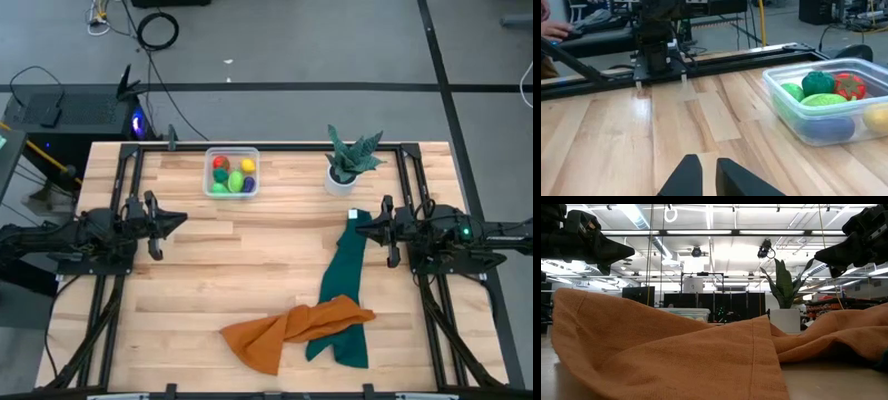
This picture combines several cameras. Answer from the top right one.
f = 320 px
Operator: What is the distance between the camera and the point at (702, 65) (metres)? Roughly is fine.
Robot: 0.82 metres
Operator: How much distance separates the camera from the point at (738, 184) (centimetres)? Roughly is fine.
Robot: 8 centimetres
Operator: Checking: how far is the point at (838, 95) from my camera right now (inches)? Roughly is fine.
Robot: 20 inches
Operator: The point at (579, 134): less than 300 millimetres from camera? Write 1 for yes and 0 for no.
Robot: 0
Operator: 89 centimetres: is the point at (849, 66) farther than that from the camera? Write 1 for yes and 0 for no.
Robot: 0
